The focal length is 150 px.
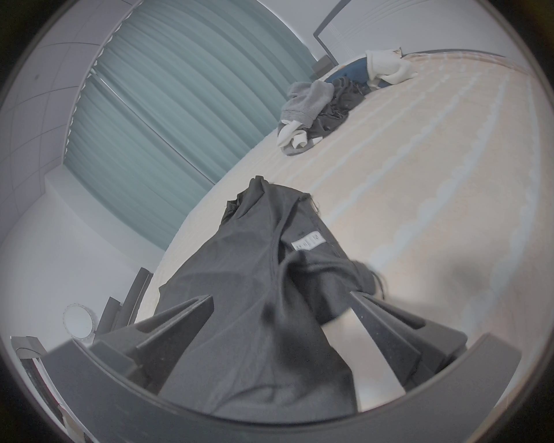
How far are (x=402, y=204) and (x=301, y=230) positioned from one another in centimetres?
10.9

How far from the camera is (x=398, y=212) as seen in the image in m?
0.111

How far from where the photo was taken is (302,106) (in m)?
0.275

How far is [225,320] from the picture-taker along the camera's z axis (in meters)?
0.163

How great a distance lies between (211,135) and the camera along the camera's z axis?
4.433 feet

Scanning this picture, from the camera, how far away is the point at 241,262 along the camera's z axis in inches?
8.46

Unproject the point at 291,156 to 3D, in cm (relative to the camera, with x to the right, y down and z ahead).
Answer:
(3.9, -16.9, 37.0)

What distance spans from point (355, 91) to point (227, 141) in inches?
55.66

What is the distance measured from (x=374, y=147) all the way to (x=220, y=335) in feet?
1.068

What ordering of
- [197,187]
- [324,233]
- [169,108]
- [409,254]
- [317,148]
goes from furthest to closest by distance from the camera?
[197,187], [169,108], [317,148], [324,233], [409,254]

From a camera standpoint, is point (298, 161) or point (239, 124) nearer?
point (298, 161)

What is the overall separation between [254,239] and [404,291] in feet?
0.641

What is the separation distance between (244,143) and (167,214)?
58.80 inches

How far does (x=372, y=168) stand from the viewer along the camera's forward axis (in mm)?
162

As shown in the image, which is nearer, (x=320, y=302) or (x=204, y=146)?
(x=320, y=302)

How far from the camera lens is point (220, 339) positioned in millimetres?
146

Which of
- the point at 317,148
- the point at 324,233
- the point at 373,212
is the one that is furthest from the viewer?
the point at 317,148

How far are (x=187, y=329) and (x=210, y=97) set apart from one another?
1.747 metres

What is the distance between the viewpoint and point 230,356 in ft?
0.405

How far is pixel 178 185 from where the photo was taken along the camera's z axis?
164.0 centimetres

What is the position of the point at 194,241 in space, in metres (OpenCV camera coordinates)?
(-0.311, 0.074, 0.523)

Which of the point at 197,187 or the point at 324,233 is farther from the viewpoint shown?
the point at 197,187

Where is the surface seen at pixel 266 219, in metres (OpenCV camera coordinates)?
(-0.017, -0.003, 0.241)
